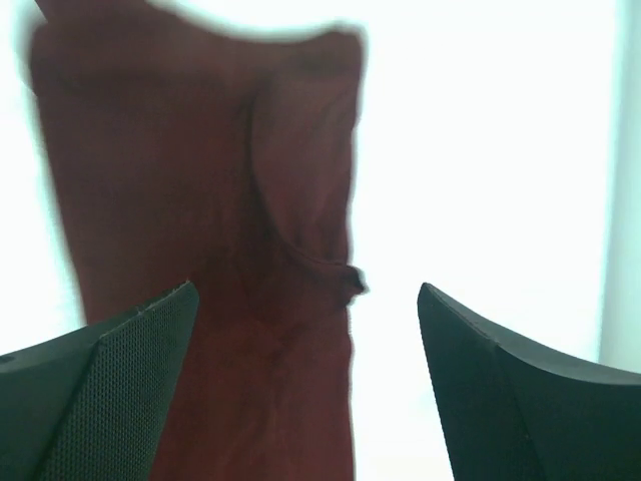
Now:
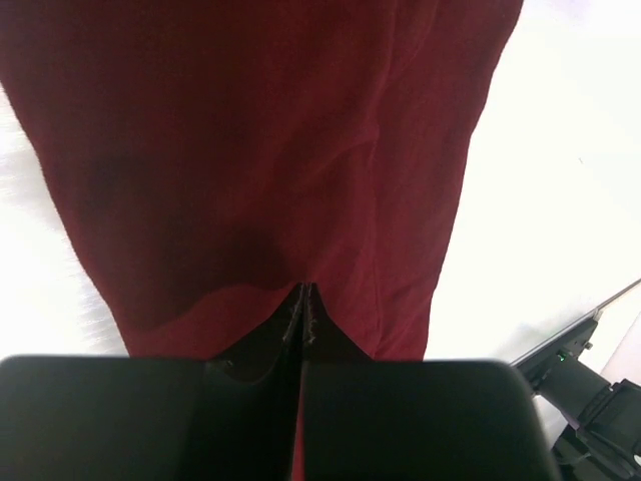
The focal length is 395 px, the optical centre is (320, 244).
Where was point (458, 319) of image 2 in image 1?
out of view
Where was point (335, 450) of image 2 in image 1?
on the gripper
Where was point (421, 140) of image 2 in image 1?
[315, 419]
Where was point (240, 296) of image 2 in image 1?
out of view
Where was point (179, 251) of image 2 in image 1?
out of view
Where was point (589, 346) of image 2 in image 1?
out of view
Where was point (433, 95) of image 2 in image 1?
[316, 397]
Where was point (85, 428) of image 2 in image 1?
on the gripper
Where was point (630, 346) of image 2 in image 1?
out of view
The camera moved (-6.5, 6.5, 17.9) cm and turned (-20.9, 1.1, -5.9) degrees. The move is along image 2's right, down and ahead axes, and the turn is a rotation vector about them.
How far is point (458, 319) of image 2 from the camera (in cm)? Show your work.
In image 1: out of view, so can't triangulate
Depth by eye ≈ 30.9 cm
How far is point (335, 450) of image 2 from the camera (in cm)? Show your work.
In image 1: it moves with the camera, so can't triangulate
Depth by eye ≈ 2.9 cm
